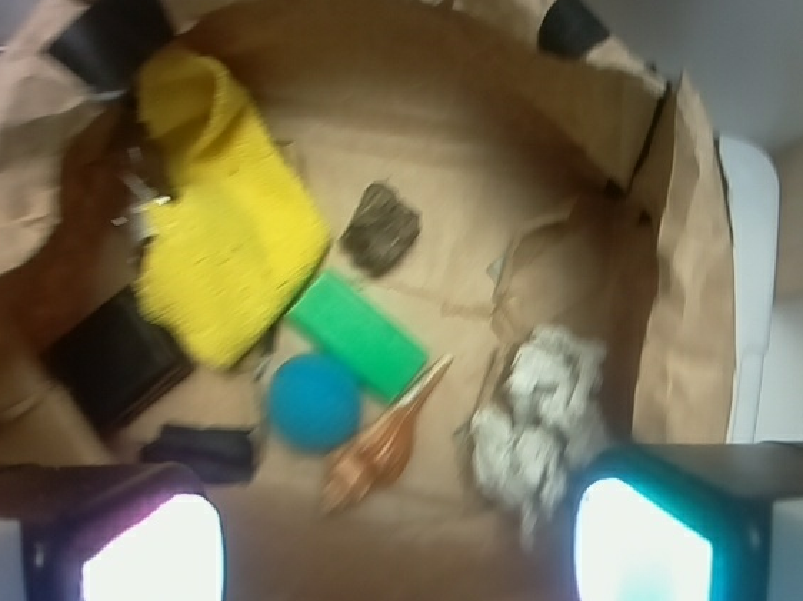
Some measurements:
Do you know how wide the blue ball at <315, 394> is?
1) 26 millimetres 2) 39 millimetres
2
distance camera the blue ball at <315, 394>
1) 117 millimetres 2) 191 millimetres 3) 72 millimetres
2
